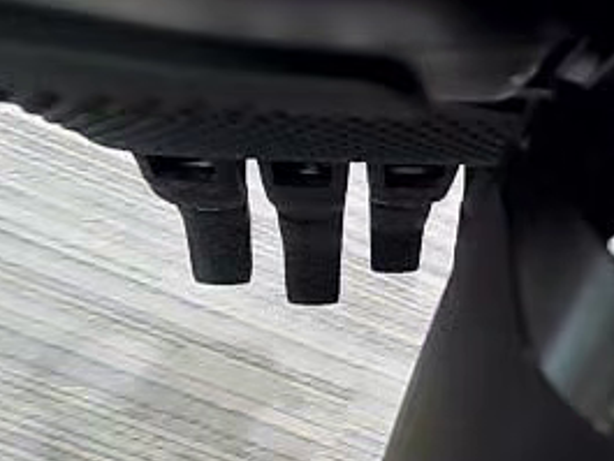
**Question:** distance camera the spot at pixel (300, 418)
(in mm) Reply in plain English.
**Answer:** Its depth is about 613 millimetres.

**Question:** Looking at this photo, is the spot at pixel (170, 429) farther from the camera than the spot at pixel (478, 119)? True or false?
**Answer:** true

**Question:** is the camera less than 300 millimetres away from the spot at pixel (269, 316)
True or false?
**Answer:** false

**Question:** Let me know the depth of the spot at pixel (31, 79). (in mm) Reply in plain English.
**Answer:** Approximately 77 millimetres.

